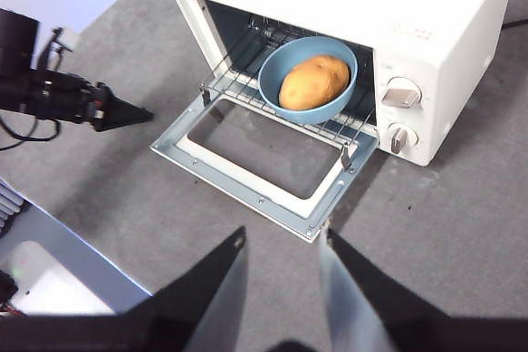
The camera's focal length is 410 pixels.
Prompt: Robot: what's my move to the blue bowl at (300,50) in my own frame, on all axes?
A. 2 centimeters left, 1 centimeter up, 41 centimeters forward B. 2 centimeters right, 1 centimeter up, 41 centimeters forward
Response: B

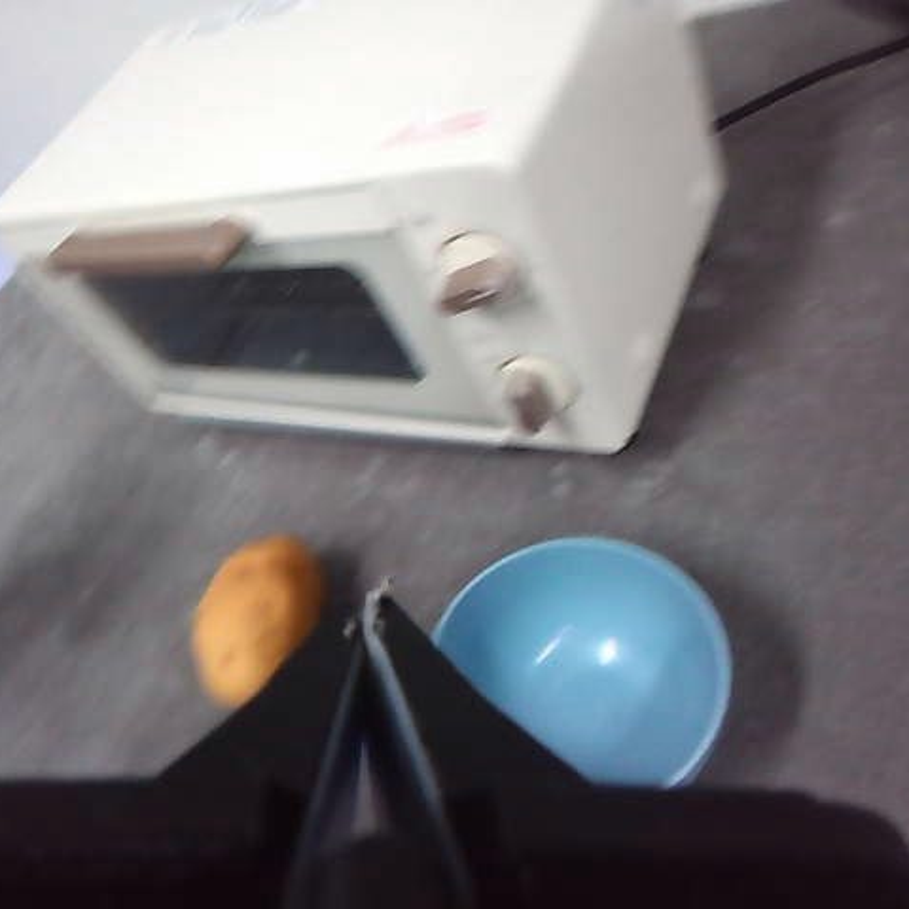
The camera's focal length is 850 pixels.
Prompt: Robot: what's my move to the blue bowl at (588,639) in my own frame, on all axes?
A. 10 centimeters left, 15 centimeters up, 22 centimeters forward B. 10 centimeters left, 15 centimeters down, 22 centimeters forward C. 10 centimeters right, 15 centimeters up, 22 centimeters forward D. 10 centimeters right, 15 centimeters down, 22 centimeters forward
Response: D

